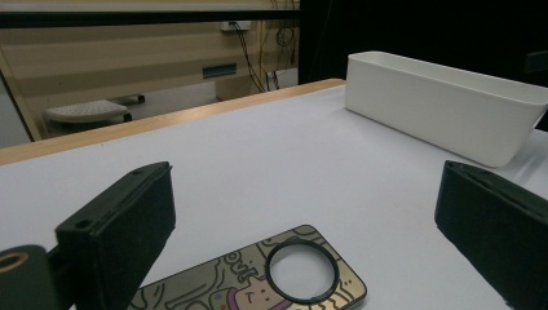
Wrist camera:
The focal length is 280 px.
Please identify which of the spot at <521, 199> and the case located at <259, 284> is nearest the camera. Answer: The spot at <521, 199>.
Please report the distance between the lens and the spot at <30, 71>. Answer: Around 112.2cm.
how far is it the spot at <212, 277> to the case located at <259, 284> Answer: Around 3.5cm.
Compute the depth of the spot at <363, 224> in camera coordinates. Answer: Around 27.4cm.
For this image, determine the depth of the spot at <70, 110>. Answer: Around 168.7cm.
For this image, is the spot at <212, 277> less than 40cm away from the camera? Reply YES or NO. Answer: YES.
